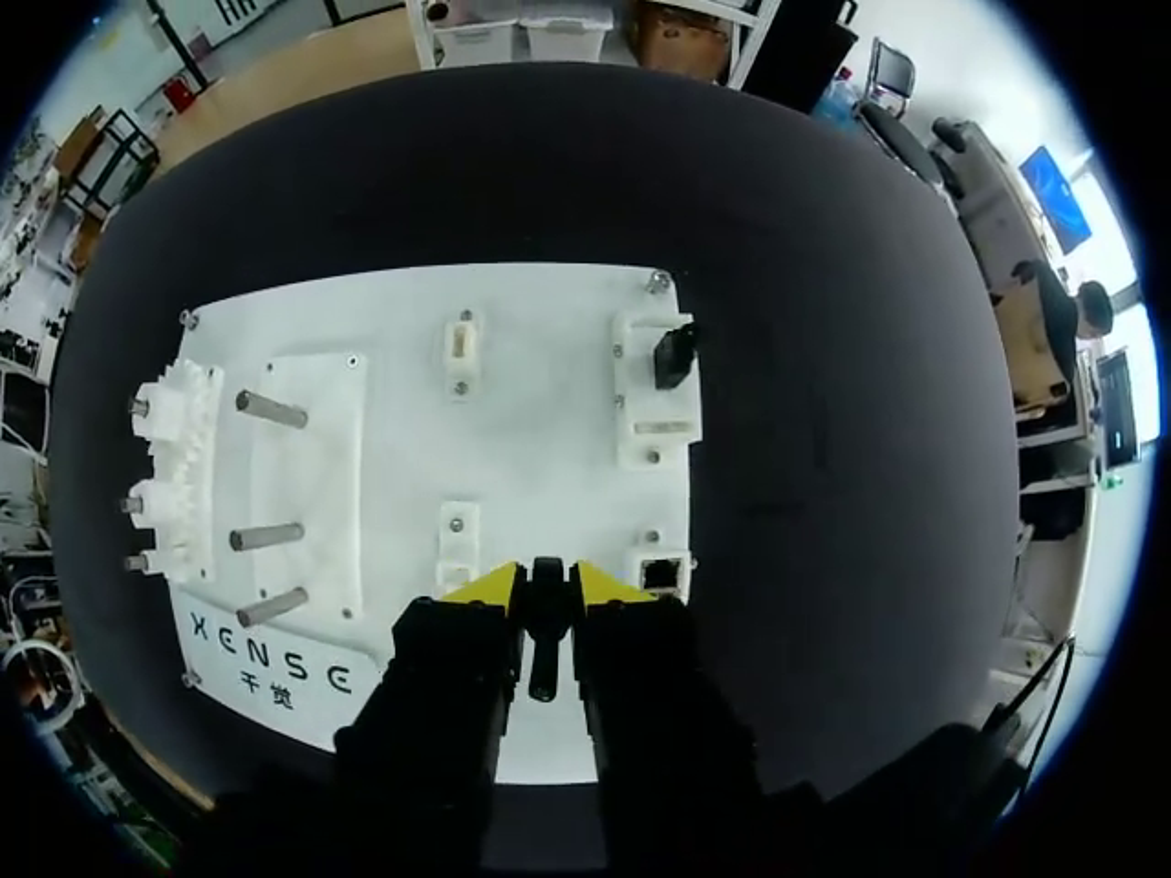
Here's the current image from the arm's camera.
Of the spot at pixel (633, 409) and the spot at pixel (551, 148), the spot at pixel (551, 148) is lower.
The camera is 6.4 inches above the table.
